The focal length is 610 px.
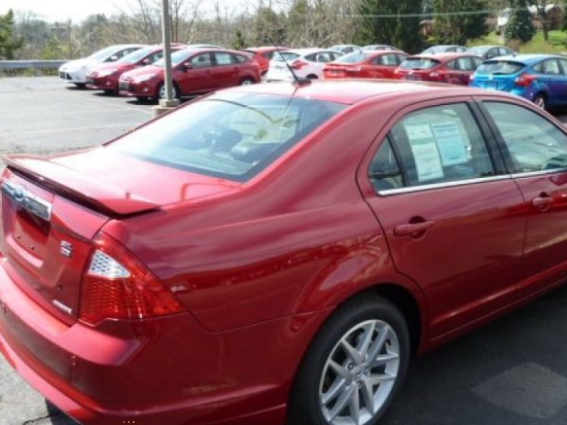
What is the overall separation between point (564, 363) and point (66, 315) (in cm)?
278

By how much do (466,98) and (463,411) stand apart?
1.72 m

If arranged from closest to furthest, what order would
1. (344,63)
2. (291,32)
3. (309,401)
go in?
(309,401) → (344,63) → (291,32)

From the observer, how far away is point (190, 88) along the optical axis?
1777cm

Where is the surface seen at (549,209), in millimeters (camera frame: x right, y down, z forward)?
(1617, -18, 3632)

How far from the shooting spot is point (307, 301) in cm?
244

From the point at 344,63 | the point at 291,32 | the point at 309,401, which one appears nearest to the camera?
the point at 309,401

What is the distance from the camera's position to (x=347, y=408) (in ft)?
9.12

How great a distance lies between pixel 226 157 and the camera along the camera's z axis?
2920 mm

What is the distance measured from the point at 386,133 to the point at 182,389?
152 centimetres

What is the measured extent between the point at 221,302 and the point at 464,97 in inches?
78.7

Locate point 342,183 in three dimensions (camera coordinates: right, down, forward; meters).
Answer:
(0.26, -0.13, 2.68)

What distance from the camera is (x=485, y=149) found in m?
3.40

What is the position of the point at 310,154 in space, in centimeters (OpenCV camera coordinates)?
(12, -26, 269)

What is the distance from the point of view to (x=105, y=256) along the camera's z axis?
86.0 inches

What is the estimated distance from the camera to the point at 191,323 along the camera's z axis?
7.17 feet

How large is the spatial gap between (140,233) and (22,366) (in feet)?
2.89

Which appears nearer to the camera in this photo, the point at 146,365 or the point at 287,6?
the point at 146,365

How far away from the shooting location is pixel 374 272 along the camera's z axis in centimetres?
264

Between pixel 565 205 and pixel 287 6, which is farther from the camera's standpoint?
pixel 287 6

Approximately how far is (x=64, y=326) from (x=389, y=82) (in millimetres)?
2319

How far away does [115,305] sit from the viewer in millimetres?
2161

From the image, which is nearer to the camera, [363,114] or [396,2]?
[363,114]
